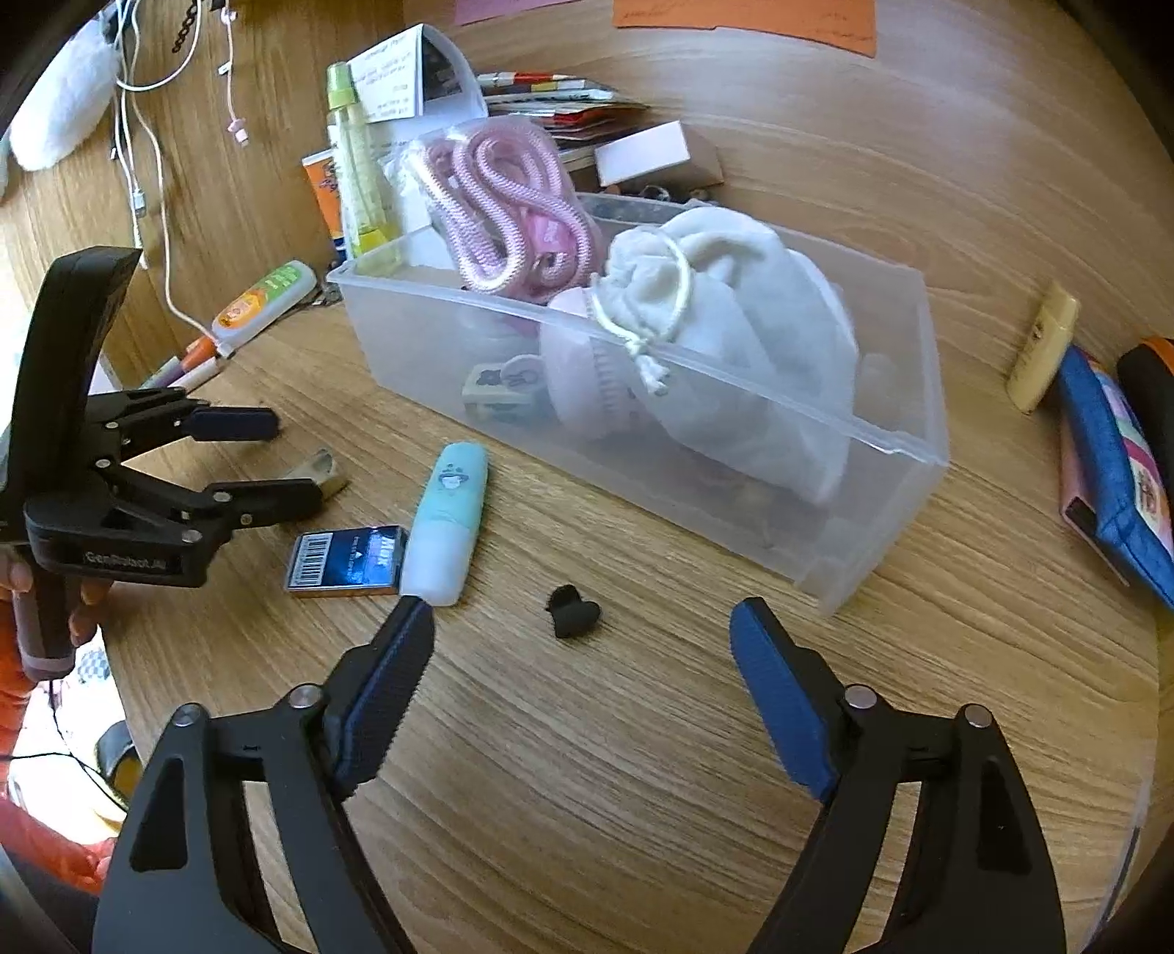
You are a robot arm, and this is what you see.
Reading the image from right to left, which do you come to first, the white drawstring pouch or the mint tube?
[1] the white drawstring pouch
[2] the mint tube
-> 1
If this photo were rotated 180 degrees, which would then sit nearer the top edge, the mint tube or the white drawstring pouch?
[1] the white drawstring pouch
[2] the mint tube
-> 2
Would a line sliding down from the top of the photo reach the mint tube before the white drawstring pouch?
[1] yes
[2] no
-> 2
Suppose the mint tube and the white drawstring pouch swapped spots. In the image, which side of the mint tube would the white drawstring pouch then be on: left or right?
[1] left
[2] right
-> 1
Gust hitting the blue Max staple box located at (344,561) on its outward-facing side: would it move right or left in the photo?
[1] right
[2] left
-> 1
